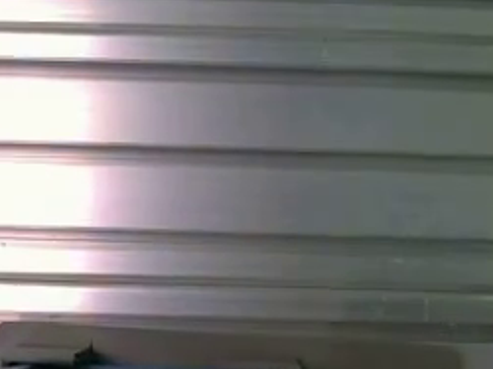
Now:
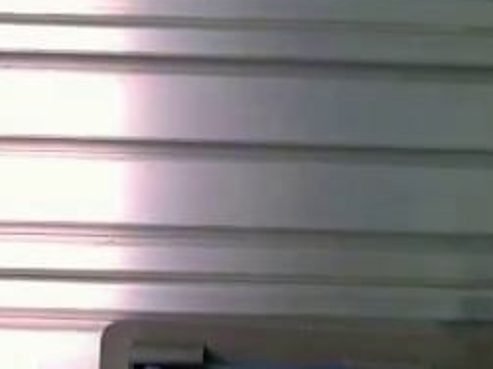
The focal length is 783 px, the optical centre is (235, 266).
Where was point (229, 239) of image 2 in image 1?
[119, 241]
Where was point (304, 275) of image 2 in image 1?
[193, 277]
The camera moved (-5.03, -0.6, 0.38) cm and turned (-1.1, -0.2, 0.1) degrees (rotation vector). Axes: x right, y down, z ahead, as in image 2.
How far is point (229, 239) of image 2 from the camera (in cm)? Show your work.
Same point in image 1: (119, 241)
Lens distortion: small
With the camera's turn undone = (119, 241) rotated by (1.1, 0.2, -0.1) degrees = (122, 226)
Disparity in x = 122 - 229 = -107 px
Pixels from centre = 122 - 235 = -113 px
Depth = (focal length · move right - pixels from centre · move ahead) / disparity = (783 · (-5.03) - (-113) · 0.38) / (-107) = (-3938.49 - (-42.94)) / (-107) = -3895.55 / (-107) = 36.4 cm
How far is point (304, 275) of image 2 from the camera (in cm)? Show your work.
Same point in image 1: (193, 277)
Lens distortion: small
With the camera's turn undone = (193, 277) rotated by (1.1, 0.2, -0.1) degrees = (196, 262)
Disparity in x = 196 - 304 = -108 px
Pixels from centre = 196 - 235 = -39 px
Depth = (focal length · move right - pixels from centre · move ahead) / disparity = (783 · (-5.03) - (-39) · 0.38) / (-108) = (-3938.49 - (-14.82)) / (-108) = -3923.67 / (-108) = 36.3 cm
